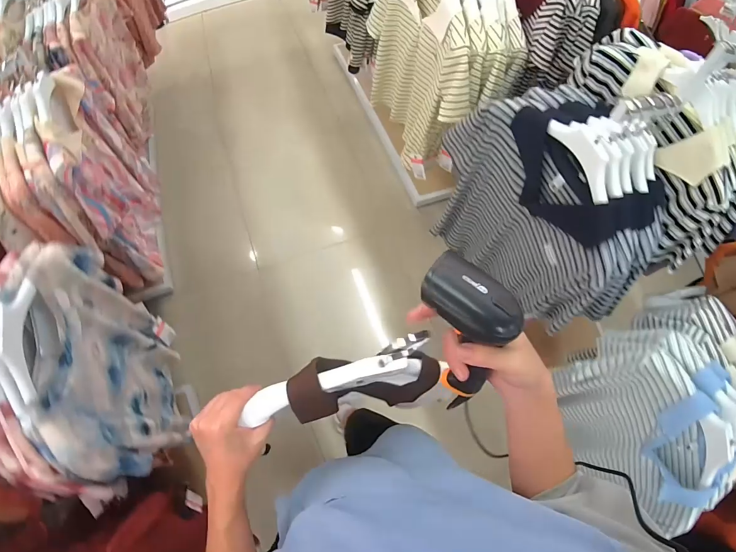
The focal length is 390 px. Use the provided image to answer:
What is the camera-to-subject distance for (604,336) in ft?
2.207

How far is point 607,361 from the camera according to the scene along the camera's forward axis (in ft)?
2.030

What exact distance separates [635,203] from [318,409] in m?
0.623

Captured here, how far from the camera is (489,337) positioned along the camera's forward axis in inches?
13.19

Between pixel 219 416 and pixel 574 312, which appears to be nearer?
pixel 219 416

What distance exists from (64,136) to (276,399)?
0.689 m

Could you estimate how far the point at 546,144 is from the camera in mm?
631

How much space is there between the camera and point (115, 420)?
21.96 inches

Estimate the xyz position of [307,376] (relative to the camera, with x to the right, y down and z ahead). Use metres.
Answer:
(-0.071, 0.119, 0.445)

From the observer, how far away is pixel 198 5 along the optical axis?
87.25 inches

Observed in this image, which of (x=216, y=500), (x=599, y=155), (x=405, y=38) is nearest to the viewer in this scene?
(x=216, y=500)

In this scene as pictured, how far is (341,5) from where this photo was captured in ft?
4.245

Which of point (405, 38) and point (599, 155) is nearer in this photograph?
point (599, 155)

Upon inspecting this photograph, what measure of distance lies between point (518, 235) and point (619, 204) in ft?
0.834

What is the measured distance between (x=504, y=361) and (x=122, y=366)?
749mm

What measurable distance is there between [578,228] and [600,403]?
37.8 centimetres

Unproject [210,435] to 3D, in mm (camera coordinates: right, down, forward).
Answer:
(-178, 184, 391)

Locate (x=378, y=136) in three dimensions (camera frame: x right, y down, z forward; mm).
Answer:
(57, -721, 1920)

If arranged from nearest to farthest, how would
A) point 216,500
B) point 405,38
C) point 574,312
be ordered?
point 216,500 → point 574,312 → point 405,38

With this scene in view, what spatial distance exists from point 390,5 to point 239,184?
1.086 m

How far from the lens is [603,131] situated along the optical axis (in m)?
0.536

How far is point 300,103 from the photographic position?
1.939 meters
